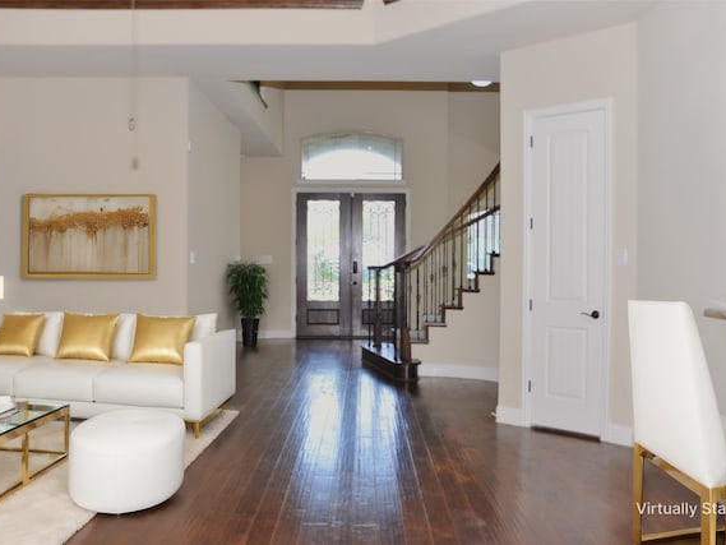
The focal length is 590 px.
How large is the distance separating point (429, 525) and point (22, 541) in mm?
1853

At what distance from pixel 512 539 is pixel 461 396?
9.91 ft

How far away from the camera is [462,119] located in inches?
389

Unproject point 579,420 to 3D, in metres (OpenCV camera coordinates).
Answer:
(1.67, 1.14, 4.49)

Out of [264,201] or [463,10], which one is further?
[264,201]

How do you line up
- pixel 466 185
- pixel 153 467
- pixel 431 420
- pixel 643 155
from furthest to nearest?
pixel 466 185, pixel 431 420, pixel 643 155, pixel 153 467

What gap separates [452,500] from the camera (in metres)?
3.17

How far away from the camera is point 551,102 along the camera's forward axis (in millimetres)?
4570

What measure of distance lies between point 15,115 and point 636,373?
613 cm

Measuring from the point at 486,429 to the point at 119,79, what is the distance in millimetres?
4822

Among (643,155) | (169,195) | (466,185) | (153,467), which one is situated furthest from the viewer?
(466,185)

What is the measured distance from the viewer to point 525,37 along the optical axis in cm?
453

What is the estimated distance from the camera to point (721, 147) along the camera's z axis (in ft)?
10.6

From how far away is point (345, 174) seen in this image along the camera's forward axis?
991 centimetres

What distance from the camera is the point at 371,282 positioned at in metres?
9.58

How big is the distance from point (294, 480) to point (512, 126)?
10.5ft

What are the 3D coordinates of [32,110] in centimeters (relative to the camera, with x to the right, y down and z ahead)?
(-332, -163, 597)

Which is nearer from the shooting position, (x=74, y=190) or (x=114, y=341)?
(x=114, y=341)

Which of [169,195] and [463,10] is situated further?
[169,195]

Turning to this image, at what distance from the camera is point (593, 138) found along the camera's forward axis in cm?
439

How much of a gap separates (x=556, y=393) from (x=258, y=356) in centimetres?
451

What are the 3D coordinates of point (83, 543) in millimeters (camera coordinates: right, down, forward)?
(-1261, 1221, 2675)

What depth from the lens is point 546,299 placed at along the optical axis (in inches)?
183
